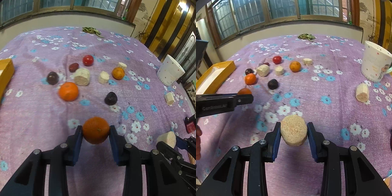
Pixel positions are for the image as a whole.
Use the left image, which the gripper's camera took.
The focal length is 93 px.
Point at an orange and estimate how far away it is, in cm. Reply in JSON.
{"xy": [96, 130], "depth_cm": 10.3}
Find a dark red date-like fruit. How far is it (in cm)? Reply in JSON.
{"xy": [74, 67], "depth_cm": 19.9}
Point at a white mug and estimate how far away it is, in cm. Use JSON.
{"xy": [170, 72], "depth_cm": 23.9}
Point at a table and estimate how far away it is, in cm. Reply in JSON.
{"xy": [36, 114], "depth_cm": 13.8}
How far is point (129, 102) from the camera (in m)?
0.195
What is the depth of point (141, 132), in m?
0.163
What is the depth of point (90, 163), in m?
0.119
